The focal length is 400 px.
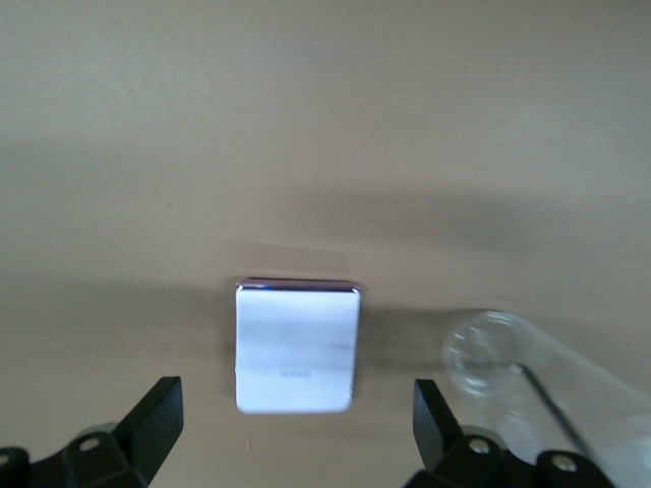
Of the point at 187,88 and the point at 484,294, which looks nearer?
the point at 187,88

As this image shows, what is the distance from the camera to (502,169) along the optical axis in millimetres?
233

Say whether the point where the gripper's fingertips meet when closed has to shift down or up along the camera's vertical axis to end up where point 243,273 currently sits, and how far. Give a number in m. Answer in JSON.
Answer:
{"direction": "up", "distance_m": 0.042}

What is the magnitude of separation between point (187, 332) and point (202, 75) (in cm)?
15.5

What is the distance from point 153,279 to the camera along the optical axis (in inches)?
9.52

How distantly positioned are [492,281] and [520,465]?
160 mm

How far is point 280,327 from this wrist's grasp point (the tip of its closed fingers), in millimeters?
82

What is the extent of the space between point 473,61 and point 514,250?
11.5 cm

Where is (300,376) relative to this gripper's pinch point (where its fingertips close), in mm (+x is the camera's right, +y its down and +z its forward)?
(-7, 25, 90)

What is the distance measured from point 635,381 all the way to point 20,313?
411 millimetres

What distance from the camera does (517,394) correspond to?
271 mm

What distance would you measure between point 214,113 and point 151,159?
4.5 centimetres

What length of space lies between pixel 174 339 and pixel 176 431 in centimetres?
11.7

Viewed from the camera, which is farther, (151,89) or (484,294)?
(484,294)

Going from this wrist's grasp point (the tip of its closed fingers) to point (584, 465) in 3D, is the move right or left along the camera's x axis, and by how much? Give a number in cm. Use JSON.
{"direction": "right", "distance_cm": 7.3}

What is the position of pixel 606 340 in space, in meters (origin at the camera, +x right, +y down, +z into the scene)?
(0.188, 0.064, 0.263)

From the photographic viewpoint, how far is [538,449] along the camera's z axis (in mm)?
283

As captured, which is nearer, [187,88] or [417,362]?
[187,88]

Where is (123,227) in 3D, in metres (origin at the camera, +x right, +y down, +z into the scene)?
(-0.122, -0.011, 0.233)

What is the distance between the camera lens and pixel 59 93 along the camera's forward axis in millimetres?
214

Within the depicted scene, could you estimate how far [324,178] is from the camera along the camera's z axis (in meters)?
0.231

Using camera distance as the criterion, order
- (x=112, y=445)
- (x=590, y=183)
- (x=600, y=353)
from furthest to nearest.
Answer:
(x=600, y=353), (x=590, y=183), (x=112, y=445)

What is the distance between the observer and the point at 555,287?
9.94 inches

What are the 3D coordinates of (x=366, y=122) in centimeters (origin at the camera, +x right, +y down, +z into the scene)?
(2.2, -7.0, 22.4)

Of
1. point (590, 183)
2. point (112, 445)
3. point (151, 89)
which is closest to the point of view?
point (112, 445)

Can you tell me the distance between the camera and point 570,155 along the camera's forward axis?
232mm

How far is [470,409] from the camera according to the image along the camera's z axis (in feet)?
0.895
